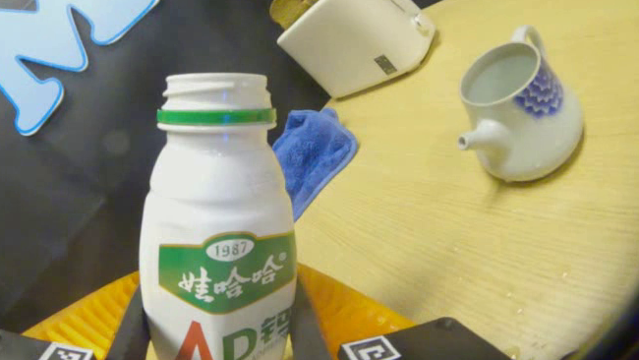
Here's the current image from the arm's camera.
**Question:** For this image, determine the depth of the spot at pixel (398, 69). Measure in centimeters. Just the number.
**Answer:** 44.7

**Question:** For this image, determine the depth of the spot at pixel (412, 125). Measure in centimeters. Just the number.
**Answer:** 36.8

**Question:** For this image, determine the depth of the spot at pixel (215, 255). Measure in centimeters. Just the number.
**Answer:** 8.8

